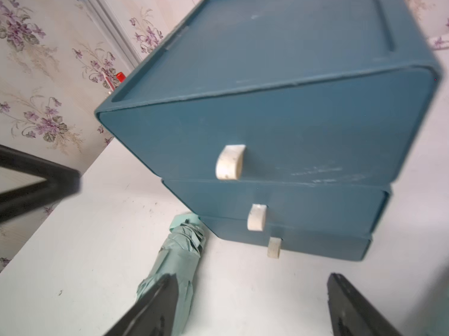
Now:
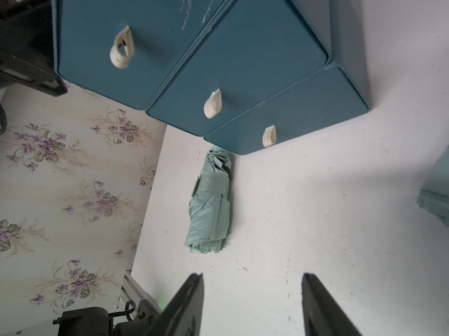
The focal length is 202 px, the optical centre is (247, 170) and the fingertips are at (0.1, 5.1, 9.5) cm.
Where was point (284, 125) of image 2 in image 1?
[290, 243]
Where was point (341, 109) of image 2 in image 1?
[344, 254]
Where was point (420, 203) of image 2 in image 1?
out of view
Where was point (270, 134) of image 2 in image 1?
[277, 248]
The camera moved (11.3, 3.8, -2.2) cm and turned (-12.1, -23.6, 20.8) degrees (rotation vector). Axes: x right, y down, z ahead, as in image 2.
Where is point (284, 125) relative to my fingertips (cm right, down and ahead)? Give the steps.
Same point in image 1: (290, 243)
Lens distortion: small
With the camera's turn undone = (290, 243) rotated by (12.1, 23.6, -20.8) degrees = (407, 169)
Parallax in x = 407 - 284 = 123 px
Pixels from centre = 407 - 247 = 160 px
Depth = (focal length * move right - pixels from centre * move ahead) / parallax = (202 * 11.3 - 160 * (-2.2)) / 123 = (2282.6 - (-352)) / 123 = 2634.6 / 123 = 21.4 cm
Right of the camera: about 3.9 cm
Down from the camera: about -4.4 cm
From the fingertips = (right, down, depth) - fingertips = (3.9, -4.4, 21.4) - (0.1, 5.1, 9.5) = (3.8, -9.5, 11.9) cm
Between the fingers? no
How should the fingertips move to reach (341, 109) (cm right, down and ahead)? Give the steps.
Same point in image 1: (344, 254)
Lens distortion: small
With the camera's turn undone = (344, 254) rotated by (12.1, 23.6, -20.8) degrees = (497, 160)
Parallax in x = 497 - 341 = 156 px
Pixels from centre = 497 - 247 = 250 px
Depth = (focal length * move right - pixels from centre * move ahead) / parallax = (202 * 11.3 - 250 * (-2.2)) / 156 = (2282.6 - (-550)) / 156 = 2832.6 / 156 = 18.2 cm
Right of the camera: about 8.4 cm
Down from the camera: about -5.1 cm
From the fingertips = (right, down, depth) - fingertips = (8.4, -5.1, 18.2) - (0.1, 5.1, 9.5) = (8.3, -10.2, 8.7) cm
Between the fingers? no
